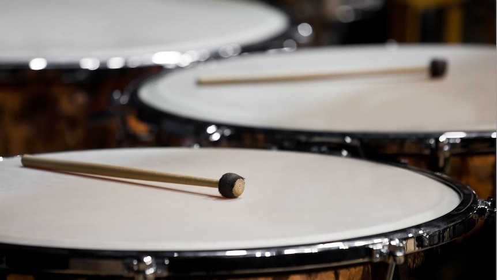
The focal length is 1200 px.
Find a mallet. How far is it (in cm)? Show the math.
Location: (282, 77)
Edges: (197, 80), (446, 68)
Size in the image = √((446 − 197)² + (80 − 68)²) = 249 px
Real size ≈ 35.0 cm
Distance = focal length × real size ÷ size in the image = 1200 × 35.0 ÷ 249 = 168.7 cm
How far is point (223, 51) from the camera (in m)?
1.97
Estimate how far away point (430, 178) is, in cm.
130.2
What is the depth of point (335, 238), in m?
1.15
